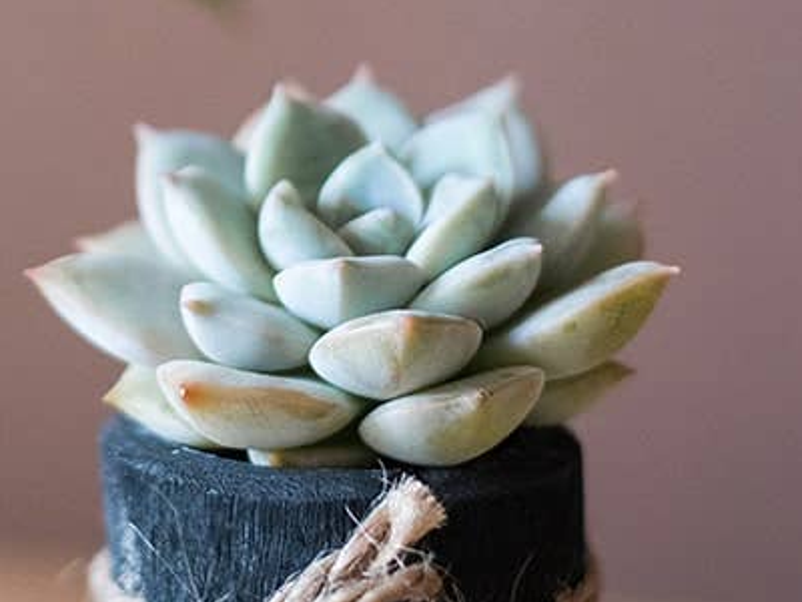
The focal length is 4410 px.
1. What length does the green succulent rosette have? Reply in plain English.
66 mm.
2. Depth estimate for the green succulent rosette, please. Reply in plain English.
Around 453 mm.
